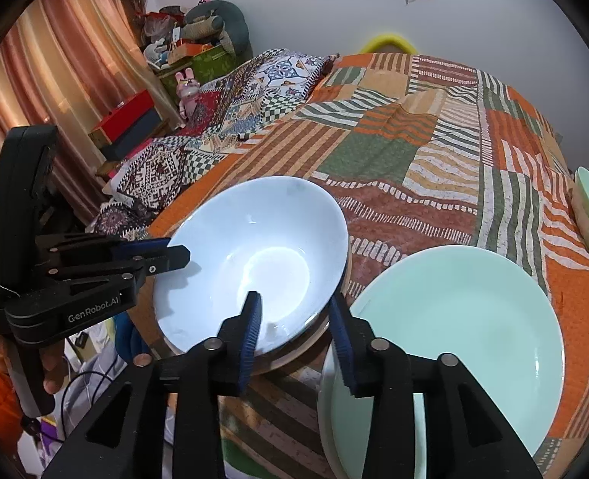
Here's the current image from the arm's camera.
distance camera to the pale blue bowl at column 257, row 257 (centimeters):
20
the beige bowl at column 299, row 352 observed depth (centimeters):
12
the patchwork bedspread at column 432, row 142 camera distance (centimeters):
26
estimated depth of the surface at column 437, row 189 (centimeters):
21
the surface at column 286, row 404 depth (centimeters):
13
